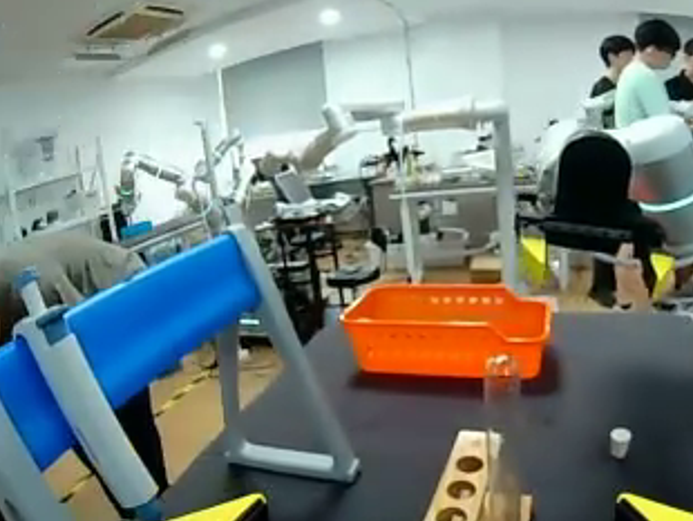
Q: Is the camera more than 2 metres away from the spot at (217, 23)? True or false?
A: True.
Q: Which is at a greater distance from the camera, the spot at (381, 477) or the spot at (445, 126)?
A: The spot at (445, 126).
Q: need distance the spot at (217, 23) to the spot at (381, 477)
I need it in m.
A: 4.64 metres.
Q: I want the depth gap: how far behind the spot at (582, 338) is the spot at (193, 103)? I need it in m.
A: 5.38 metres.
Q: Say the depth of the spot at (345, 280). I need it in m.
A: 2.65 metres.
